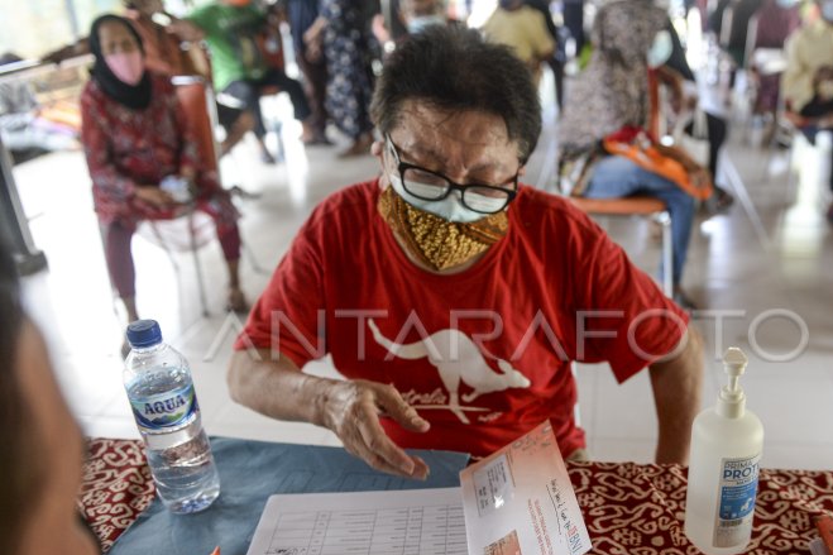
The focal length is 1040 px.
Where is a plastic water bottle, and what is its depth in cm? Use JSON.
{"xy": [168, 421], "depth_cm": 102.6}
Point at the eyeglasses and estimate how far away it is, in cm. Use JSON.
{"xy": [445, 186], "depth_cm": 123.3}
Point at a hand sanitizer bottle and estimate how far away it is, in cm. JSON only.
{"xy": [723, 469], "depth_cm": 94.0}
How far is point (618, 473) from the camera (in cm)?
110.1
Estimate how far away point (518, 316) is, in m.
1.298
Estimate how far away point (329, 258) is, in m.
1.304
